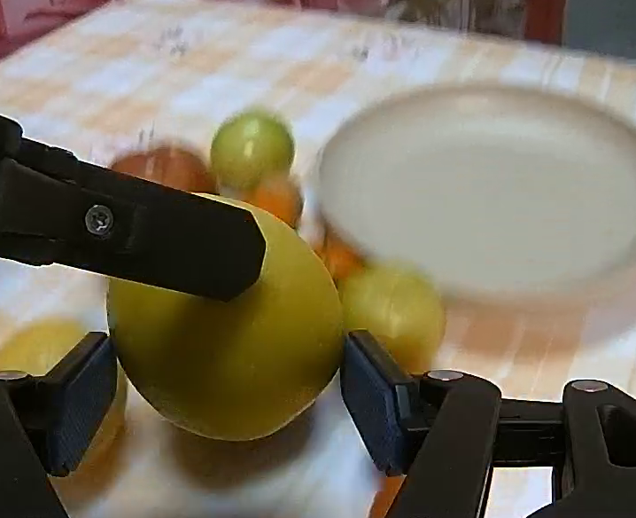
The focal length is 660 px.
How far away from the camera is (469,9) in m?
0.971

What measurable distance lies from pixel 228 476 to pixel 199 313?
0.132 metres

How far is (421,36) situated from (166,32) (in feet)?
0.780

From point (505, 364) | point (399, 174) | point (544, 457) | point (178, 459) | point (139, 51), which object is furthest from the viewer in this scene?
point (139, 51)

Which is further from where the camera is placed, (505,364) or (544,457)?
(505,364)

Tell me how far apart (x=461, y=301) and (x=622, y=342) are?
0.077m

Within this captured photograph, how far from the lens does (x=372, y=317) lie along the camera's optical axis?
0.242m

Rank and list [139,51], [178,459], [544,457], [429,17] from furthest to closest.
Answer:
[429,17], [139,51], [178,459], [544,457]

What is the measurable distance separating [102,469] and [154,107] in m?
0.302

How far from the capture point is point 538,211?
335 mm

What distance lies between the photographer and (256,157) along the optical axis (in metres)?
0.347

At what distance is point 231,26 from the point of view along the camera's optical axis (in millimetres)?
580

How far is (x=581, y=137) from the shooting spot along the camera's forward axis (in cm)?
37.1

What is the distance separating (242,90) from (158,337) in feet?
1.239

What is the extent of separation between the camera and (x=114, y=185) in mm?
104

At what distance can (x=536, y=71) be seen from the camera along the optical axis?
0.472 metres

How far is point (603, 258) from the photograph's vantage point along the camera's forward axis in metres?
0.303

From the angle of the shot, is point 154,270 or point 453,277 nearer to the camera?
point 154,270

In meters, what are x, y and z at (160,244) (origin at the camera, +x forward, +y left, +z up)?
(0.114, 0.027, 0.002)

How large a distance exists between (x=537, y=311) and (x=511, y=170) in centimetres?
10.5

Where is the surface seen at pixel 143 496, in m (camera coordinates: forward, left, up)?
(0.229, 0.062, -0.090)

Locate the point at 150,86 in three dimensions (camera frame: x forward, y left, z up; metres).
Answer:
(0.493, 0.130, 0.134)
